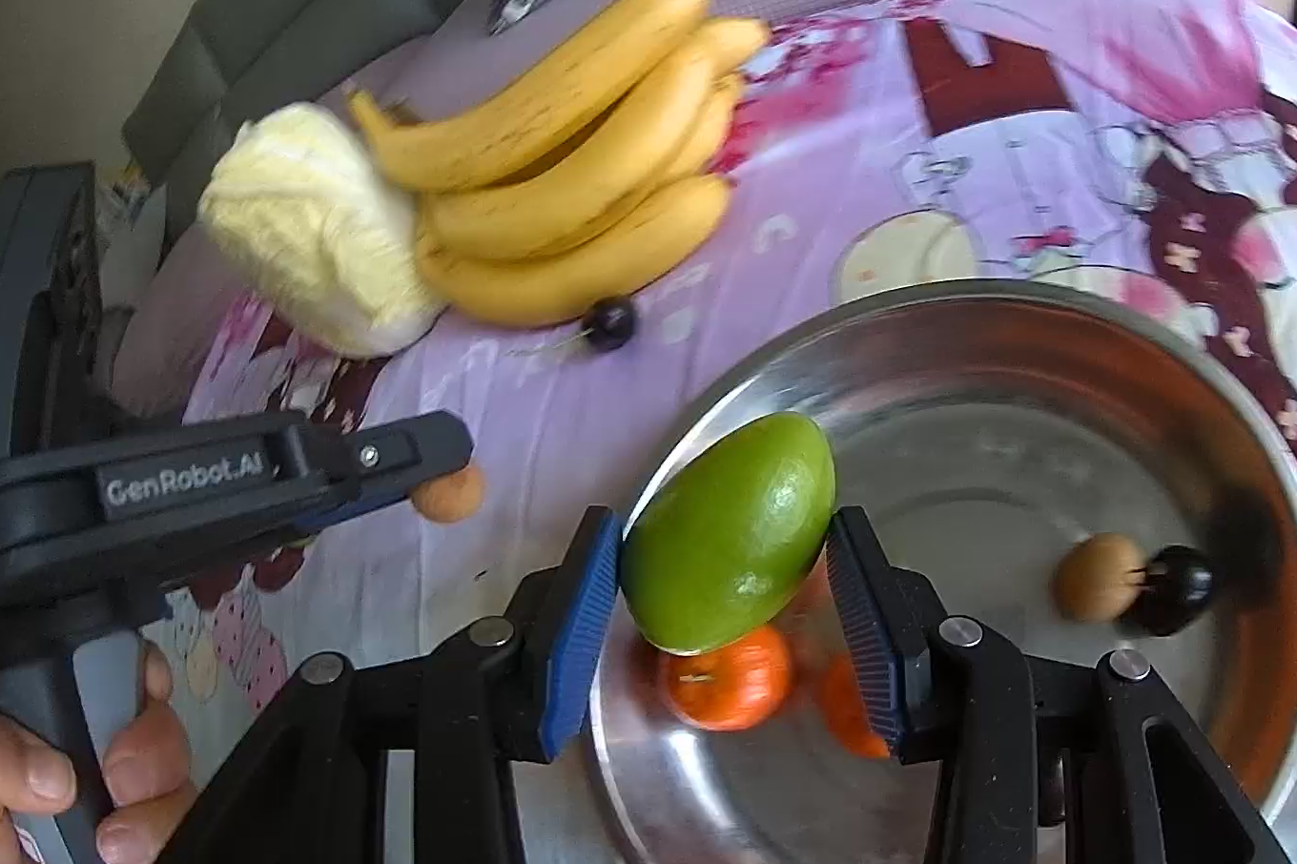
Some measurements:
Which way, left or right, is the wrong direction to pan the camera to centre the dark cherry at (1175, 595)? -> Left.
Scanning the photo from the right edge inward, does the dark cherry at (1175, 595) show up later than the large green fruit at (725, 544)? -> No.
